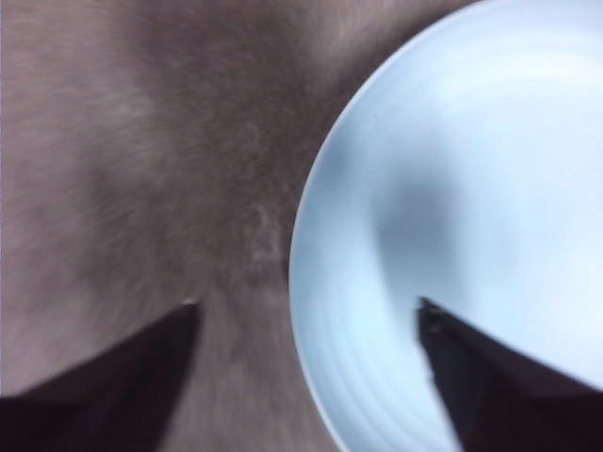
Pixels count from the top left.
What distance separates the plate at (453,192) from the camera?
Around 175 mm.
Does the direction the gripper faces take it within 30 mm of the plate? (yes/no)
no
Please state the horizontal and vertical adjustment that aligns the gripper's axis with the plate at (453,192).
Right: 59 mm, then up: 23 mm.
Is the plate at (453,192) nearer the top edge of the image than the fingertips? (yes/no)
Yes.
